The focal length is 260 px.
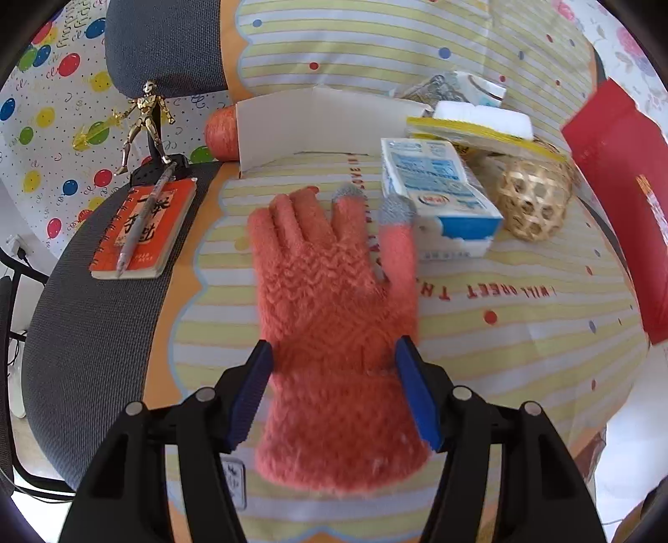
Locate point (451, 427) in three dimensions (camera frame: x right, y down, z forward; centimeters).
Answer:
(3.5, 4.3, 6.2)

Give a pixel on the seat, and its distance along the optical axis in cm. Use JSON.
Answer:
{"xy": [522, 354], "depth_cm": 12.4}

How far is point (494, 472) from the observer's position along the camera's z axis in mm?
92

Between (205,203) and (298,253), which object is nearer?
(298,253)

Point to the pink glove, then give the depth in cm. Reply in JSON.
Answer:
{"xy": [334, 301], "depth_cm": 13.5}

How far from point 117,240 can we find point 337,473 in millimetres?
220

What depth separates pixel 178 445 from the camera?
5.0 cm

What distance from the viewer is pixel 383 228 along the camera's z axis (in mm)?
137

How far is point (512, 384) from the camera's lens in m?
0.115

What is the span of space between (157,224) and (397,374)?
195 millimetres

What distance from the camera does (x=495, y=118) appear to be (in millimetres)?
170

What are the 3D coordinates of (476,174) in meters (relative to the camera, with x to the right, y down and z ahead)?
(0.168, -0.125, 0.249)

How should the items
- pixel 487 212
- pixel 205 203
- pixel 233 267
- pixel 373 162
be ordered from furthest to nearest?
1. pixel 373 162
2. pixel 205 203
3. pixel 233 267
4. pixel 487 212

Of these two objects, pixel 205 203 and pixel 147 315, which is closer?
pixel 147 315

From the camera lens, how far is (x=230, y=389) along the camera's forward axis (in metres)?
0.079

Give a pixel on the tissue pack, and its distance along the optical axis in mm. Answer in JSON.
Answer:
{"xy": [438, 196], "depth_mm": 143}

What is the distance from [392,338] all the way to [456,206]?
0.282 ft

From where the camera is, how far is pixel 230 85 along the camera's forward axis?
0.206 m

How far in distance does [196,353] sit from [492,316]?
177mm

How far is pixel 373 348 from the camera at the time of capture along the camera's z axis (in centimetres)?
12.0
